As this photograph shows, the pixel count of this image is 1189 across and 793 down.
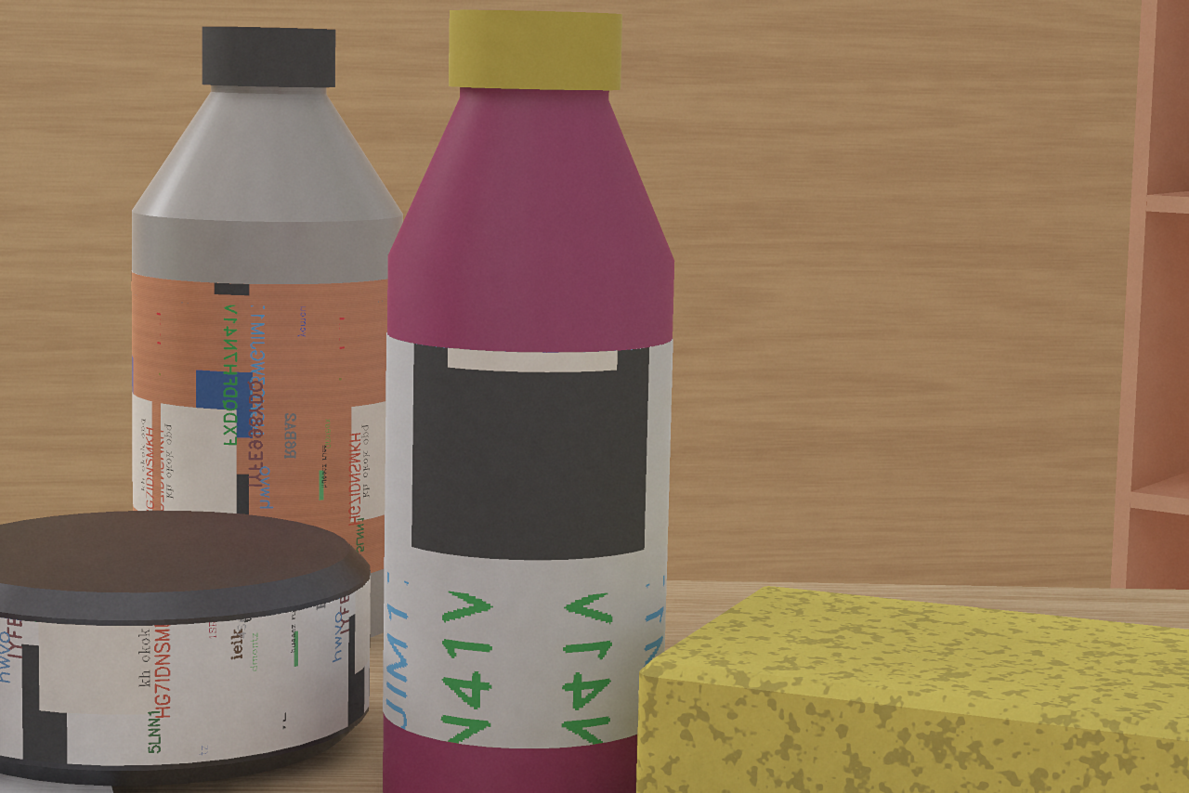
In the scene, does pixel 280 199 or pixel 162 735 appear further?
pixel 280 199

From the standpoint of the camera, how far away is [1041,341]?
9.643 feet

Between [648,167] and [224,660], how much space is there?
2419 millimetres

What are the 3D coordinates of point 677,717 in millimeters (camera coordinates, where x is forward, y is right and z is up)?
(381, 13, -51)

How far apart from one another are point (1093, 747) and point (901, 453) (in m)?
2.587

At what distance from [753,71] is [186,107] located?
2.163 feet

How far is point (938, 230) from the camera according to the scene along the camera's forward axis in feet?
9.498

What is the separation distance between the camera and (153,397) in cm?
53.5

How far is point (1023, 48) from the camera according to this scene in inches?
113.47

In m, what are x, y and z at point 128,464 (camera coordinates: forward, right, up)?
(2.756, -0.533, -0.078)

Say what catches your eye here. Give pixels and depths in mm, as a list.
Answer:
- bottle [526,426]: 402 mm

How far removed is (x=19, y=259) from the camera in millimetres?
2701

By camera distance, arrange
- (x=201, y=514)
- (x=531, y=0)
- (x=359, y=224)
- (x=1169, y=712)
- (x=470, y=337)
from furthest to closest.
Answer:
(x=531, y=0)
(x=359, y=224)
(x=201, y=514)
(x=470, y=337)
(x=1169, y=712)

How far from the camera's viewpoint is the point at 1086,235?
293.0 cm

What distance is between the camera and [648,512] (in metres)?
0.416

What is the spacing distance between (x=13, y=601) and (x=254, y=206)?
0.128 meters

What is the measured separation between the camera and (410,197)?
9.095ft

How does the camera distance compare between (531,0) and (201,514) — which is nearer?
(201,514)
